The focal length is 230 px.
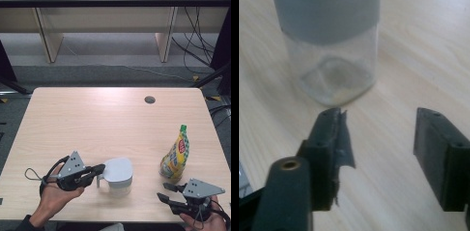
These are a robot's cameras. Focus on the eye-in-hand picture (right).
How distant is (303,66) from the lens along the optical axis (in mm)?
210

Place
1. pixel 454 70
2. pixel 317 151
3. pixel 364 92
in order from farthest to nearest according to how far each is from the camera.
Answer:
pixel 454 70 → pixel 364 92 → pixel 317 151

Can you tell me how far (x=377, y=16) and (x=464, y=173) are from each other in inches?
5.75

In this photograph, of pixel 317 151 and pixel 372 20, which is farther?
pixel 372 20

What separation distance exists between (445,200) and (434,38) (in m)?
0.268

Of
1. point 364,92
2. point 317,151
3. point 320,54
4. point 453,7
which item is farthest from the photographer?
point 453,7

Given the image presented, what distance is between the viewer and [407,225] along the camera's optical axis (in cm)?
15.3

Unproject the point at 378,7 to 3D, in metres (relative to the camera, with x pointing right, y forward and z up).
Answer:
(0.019, 0.180, 0.084)

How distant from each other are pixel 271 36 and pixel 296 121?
161mm

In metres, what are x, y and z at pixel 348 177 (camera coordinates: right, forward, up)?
(-0.004, 0.176, -0.047)

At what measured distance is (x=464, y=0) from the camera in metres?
0.377

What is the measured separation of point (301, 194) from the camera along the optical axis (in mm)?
58

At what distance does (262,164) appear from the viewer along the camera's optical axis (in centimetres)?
18.6

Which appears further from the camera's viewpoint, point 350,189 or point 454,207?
point 350,189

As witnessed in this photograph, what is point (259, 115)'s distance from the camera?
0.220m

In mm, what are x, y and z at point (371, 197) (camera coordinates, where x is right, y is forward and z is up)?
(12, 166, -58)

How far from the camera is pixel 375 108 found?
0.725ft

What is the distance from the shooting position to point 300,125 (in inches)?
8.27

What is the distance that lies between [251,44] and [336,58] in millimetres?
164

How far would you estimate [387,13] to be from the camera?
13.83 inches

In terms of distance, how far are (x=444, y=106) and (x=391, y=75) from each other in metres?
0.066

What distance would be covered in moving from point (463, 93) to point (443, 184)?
181 mm

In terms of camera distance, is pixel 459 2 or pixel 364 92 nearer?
pixel 364 92
